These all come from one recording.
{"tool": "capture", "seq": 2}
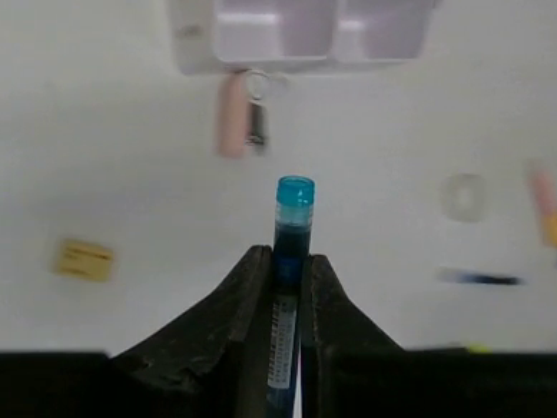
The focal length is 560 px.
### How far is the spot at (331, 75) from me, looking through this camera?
Roughly 492 millimetres.

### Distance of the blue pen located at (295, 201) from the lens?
Roughly 141 millimetres.

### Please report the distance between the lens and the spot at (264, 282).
Roughly 117 millimetres.

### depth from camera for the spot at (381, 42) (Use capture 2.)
Roughly 486 millimetres.

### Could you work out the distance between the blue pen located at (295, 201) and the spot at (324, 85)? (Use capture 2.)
Roughly 367 millimetres.

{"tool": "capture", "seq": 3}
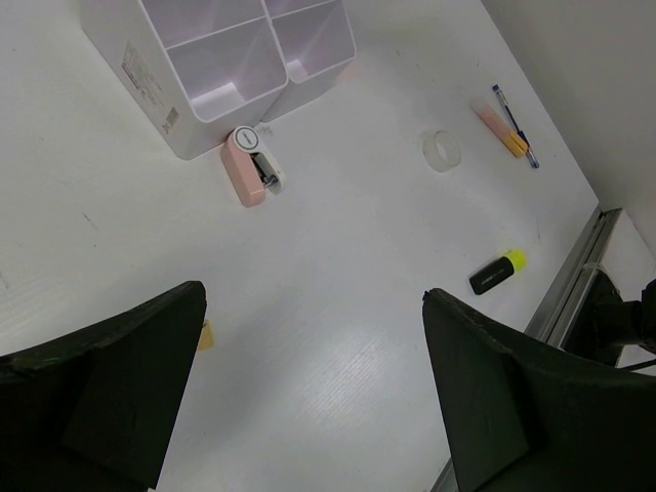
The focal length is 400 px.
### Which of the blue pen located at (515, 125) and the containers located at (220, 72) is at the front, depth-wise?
The containers.

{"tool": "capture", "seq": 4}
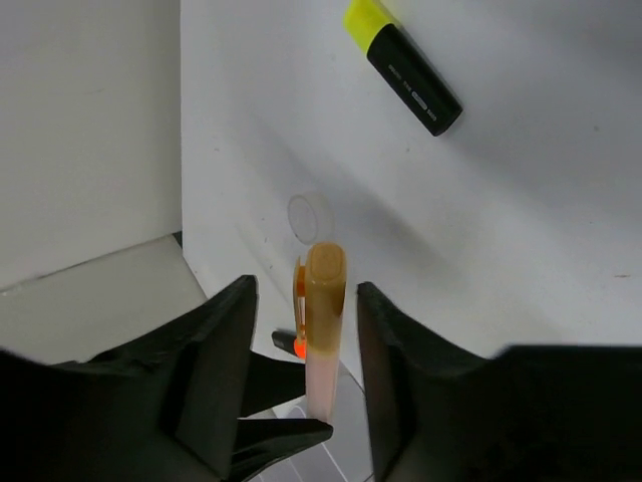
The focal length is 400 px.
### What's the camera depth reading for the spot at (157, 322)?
Roughly 742 millimetres.

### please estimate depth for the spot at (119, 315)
Roughly 729 millimetres.

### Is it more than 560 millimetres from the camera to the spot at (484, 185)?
No.

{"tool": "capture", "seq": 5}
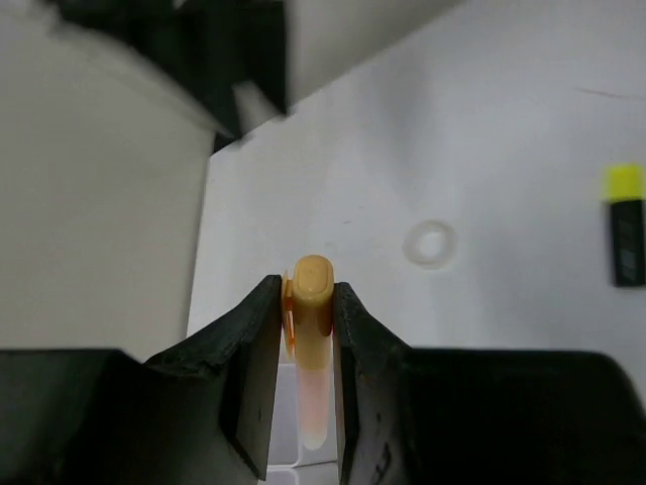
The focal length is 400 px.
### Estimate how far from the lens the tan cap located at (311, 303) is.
Roughly 132 millimetres.

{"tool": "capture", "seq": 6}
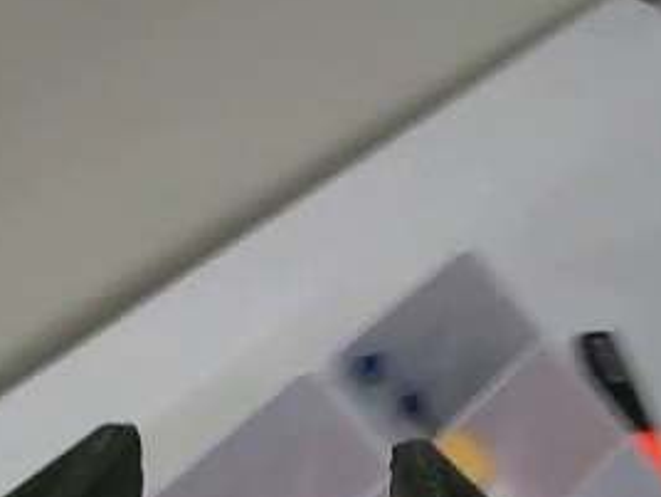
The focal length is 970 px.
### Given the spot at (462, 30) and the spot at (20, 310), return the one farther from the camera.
The spot at (462, 30).

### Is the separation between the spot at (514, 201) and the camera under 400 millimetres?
No.

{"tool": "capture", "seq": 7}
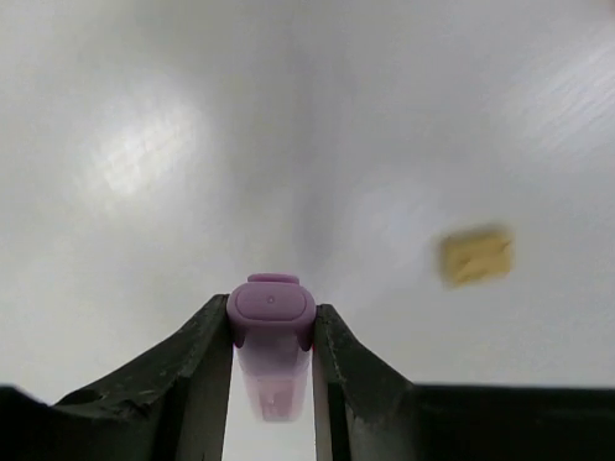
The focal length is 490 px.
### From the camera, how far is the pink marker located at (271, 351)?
Roughly 136 millimetres.

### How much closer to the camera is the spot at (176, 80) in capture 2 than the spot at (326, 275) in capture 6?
157 millimetres.

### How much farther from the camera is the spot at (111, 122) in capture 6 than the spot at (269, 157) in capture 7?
236 millimetres.

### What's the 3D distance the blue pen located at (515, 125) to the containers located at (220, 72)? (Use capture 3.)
Roughly 499 millimetres.

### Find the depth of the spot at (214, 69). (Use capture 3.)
Roughly 338 millimetres.

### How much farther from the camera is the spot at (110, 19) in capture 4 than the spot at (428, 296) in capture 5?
99 millimetres.

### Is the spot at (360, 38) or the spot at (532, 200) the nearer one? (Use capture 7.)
The spot at (360, 38).

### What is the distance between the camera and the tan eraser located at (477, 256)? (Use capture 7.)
Roughly 250 millimetres.

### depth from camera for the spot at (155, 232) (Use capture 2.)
Roughly 413 millimetres.

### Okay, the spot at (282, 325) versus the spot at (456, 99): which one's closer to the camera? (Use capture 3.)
The spot at (282, 325).

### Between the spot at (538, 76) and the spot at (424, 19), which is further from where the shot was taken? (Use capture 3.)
The spot at (538, 76).

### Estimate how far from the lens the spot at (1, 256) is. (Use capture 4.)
Roughly 658 millimetres.

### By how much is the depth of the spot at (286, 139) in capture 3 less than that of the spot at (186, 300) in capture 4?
381 millimetres.

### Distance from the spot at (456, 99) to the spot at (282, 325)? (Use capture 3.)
Roughly 430 millimetres.

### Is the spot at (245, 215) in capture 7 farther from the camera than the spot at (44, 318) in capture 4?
No.

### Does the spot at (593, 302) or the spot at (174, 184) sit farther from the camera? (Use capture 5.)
The spot at (174, 184).

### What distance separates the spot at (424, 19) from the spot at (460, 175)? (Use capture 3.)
Roughly 249 millimetres.

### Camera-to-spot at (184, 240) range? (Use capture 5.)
Roughly 733 millimetres.

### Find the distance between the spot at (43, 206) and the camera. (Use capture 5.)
Roughly 547 millimetres.

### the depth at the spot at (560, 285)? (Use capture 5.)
Roughly 343 millimetres.

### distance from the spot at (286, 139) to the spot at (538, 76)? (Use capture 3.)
Roughly 599 millimetres.

